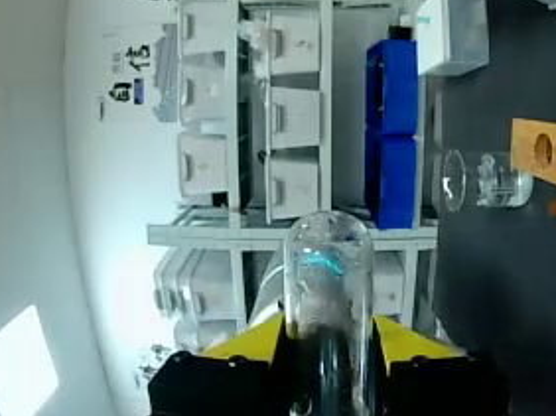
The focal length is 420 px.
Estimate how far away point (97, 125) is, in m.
2.32
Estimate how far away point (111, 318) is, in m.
2.52
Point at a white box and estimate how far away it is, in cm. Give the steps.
Location: (294, 111)
Opposite edges: (293, 89), (293, 146)
Apparent size = 146 − 89 = 57 px
Actual size ≈ 24.3 cm
Distance = focal length × actual size ÷ apparent size = 420 × 24.3 ÷ 57 = 179.1 cm
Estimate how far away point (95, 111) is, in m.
2.31
